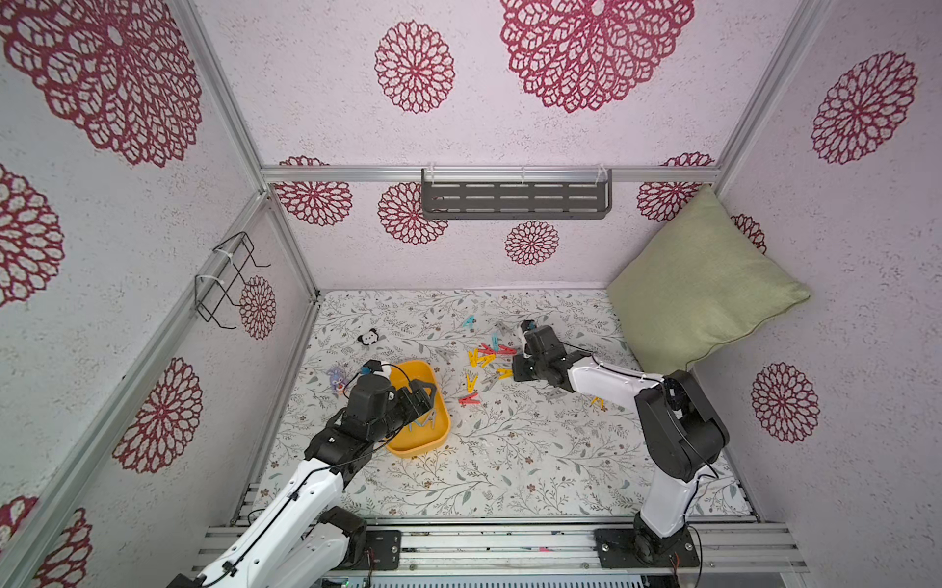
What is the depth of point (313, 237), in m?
1.114
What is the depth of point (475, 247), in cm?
116.5
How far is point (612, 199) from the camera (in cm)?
92.0
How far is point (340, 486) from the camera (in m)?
0.538
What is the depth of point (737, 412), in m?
0.925
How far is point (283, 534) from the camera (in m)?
0.455
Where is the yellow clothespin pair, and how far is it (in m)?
(475, 359), 1.051 m
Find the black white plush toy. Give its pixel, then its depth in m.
(368, 338), 1.089 m
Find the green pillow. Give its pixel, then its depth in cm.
(703, 282), 86.5 cm
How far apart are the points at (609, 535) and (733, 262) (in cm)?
66.4
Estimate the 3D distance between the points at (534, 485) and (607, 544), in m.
0.181
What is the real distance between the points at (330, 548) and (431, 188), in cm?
82.1
